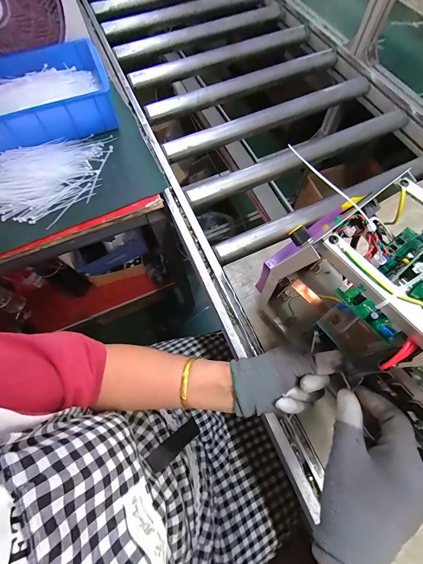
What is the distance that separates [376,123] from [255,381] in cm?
67.7

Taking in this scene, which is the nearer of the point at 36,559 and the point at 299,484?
the point at 36,559

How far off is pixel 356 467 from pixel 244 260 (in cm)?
31.1

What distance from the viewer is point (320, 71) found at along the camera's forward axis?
0.713m

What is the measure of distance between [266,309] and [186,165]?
85.7 cm

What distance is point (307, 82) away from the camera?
2.401 feet

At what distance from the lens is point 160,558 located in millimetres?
245

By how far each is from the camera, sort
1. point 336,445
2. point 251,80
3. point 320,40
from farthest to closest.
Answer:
point 320,40 > point 251,80 > point 336,445

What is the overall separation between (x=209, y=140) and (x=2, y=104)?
17.14 inches

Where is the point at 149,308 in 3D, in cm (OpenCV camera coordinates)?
(-25.5, 10.3, 111.6)

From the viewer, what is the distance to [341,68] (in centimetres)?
70.5

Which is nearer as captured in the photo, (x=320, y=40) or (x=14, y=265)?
(x=14, y=265)

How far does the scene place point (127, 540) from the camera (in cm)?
24.6

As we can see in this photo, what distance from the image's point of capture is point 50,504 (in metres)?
0.207

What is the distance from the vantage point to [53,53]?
494 mm

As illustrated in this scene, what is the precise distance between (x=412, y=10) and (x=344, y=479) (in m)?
1.243

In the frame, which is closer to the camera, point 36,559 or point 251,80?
point 36,559

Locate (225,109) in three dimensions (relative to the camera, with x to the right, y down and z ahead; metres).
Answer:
(0.041, -0.506, 0.712)

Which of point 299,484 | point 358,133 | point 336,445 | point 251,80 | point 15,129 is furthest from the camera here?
point 251,80

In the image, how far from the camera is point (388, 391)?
28.4 cm

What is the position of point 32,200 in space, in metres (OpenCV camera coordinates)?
(-0.329, -0.153, 0.480)

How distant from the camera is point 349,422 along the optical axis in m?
0.266

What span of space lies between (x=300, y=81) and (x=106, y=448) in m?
0.963
